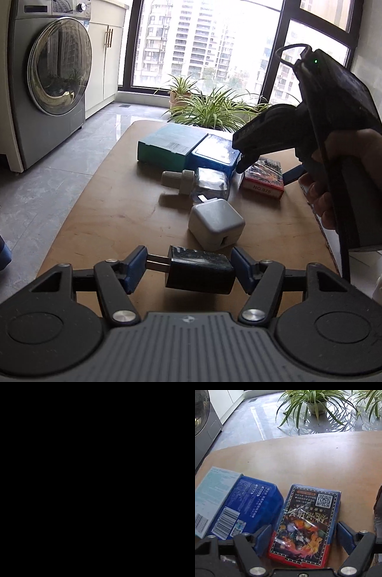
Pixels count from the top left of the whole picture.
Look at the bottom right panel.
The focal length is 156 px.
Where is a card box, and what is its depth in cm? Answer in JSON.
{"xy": [305, 524], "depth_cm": 14.9}
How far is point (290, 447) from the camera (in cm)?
24.8
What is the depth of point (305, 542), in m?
0.139
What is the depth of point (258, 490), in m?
0.166
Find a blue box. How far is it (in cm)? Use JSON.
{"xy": [252, 505], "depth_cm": 15.7}
